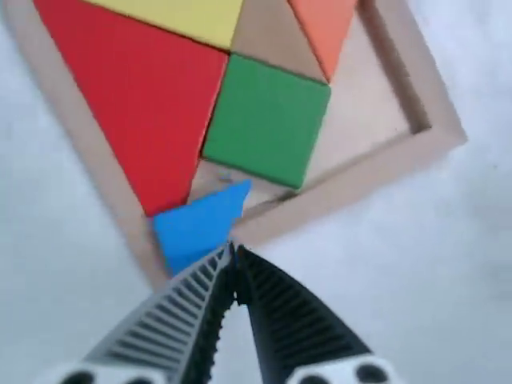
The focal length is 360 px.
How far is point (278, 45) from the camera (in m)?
0.116
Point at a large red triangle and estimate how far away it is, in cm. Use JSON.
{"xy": [137, 96], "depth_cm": 11.5}
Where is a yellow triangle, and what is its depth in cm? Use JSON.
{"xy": [180, 16], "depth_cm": 11.2}
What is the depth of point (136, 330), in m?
0.091
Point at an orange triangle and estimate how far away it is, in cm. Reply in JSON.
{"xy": [324, 24], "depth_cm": 11.5}
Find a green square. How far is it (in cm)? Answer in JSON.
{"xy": [266, 120], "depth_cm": 11.7}
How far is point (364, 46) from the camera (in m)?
0.120
